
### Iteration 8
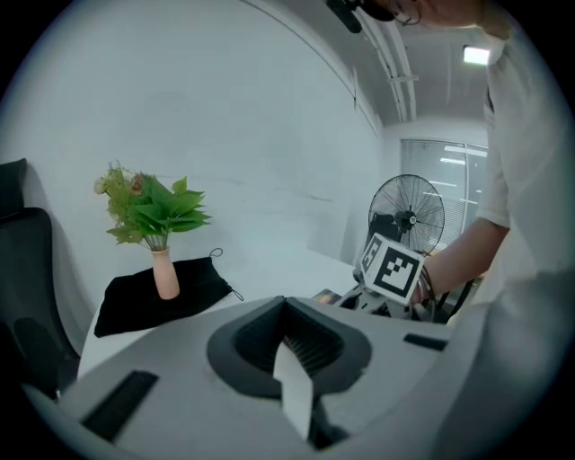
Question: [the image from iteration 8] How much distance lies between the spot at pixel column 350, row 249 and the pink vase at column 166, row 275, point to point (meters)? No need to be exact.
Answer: 1.55m.

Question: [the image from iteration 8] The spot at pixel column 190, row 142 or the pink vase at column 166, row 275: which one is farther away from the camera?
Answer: The spot at pixel column 190, row 142.


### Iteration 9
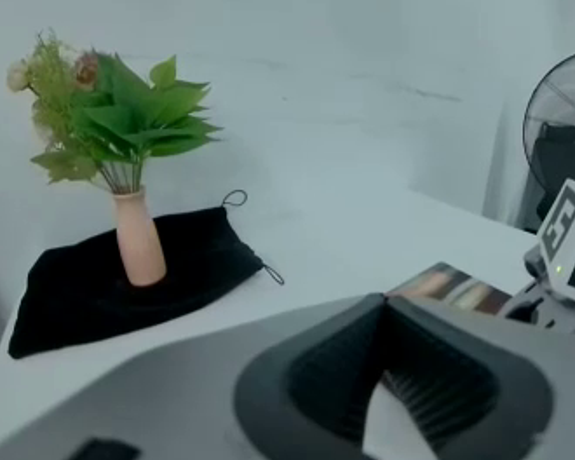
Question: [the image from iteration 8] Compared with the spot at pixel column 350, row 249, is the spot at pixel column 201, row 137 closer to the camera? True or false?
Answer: True.

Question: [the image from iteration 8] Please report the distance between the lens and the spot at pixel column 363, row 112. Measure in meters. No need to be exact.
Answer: 1.16m.

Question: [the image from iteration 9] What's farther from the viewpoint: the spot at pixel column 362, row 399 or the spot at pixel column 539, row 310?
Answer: The spot at pixel column 539, row 310.

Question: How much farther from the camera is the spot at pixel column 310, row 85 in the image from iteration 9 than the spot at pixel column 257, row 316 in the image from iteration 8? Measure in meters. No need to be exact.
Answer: 0.42m.

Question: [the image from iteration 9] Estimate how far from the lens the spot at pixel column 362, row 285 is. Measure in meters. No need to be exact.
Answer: 0.37m.

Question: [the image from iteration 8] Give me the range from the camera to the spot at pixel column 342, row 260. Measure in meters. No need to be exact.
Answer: 1.35m.

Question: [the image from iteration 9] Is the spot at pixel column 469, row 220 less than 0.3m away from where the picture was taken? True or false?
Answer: False.

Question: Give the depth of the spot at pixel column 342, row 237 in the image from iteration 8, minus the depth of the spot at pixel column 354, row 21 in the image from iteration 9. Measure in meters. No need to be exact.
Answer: 0.75m.

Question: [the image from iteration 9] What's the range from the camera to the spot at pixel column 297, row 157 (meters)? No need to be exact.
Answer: 0.56m.

